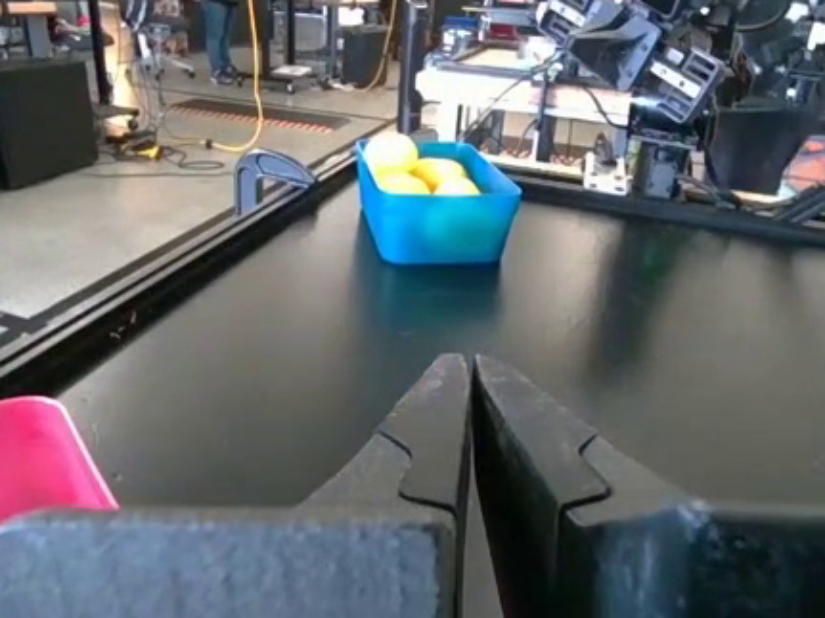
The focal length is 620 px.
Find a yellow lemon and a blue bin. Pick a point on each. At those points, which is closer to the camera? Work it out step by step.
Yellow lemon: at (389, 152), depth ≈ 61.0 cm
Blue bin: at (427, 228), depth ≈ 51.0 cm
Compare the depths: 51.0 < 61.0
Answer: blue bin
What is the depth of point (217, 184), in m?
3.223
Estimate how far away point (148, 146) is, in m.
3.643
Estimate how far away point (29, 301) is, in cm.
203.0
